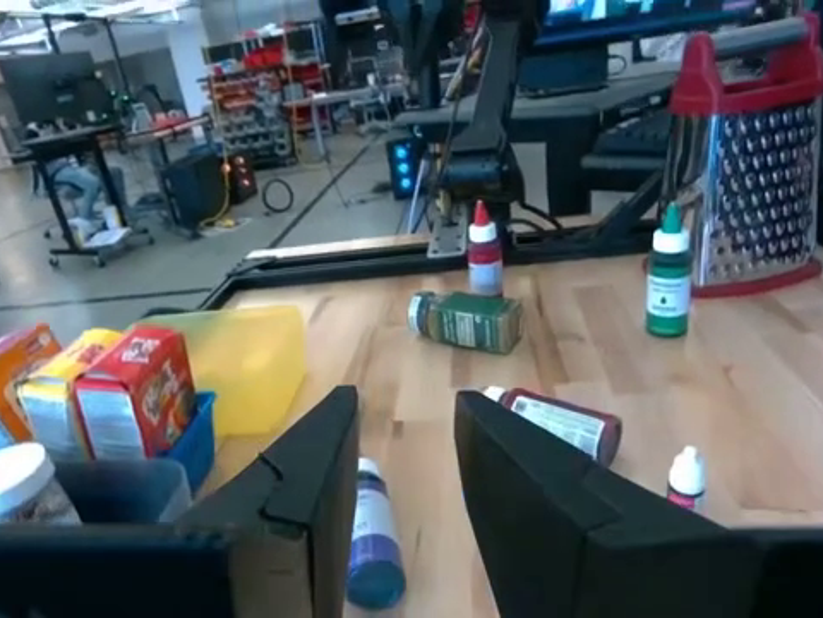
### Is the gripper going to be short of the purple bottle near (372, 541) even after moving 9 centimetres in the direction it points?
Yes.

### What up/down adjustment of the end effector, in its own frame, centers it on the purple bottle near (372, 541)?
18.7 centimetres down.

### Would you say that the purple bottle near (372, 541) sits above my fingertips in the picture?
No.

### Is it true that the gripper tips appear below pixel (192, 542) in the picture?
No.

